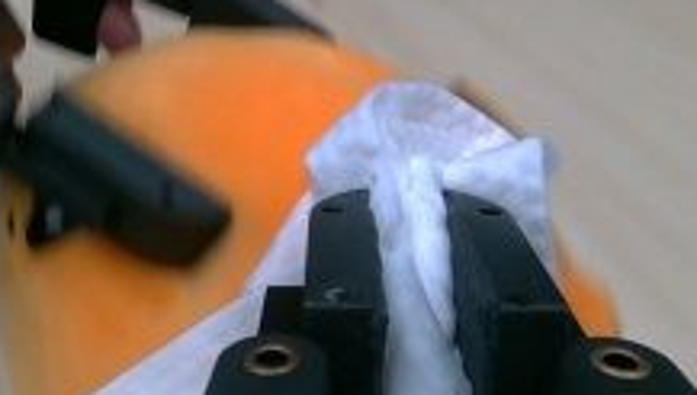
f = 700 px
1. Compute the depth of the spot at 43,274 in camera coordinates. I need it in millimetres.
Roughly 115 mm.
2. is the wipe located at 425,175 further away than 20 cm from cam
No.
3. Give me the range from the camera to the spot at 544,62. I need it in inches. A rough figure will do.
Roughly 14 in.
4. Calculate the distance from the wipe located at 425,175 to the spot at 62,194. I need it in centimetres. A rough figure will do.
Roughly 6 cm.
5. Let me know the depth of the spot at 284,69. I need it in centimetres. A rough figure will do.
Roughly 14 cm.
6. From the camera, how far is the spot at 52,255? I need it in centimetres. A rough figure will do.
Roughly 12 cm.
